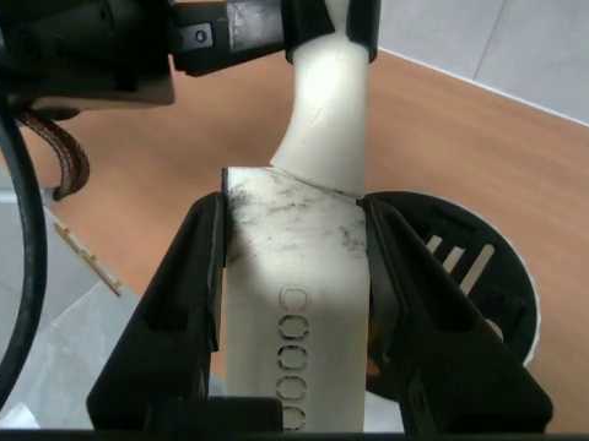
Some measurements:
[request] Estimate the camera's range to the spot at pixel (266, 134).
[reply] 66.3 centimeters.
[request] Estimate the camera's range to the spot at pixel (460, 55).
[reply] 67.9 centimeters.
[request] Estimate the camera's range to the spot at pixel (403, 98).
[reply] 69.2 centimeters.
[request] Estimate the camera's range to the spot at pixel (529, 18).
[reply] 57.9 centimeters.
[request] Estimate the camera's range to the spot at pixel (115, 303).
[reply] 137.0 centimeters.
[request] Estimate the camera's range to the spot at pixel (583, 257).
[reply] 51.2 centimeters.
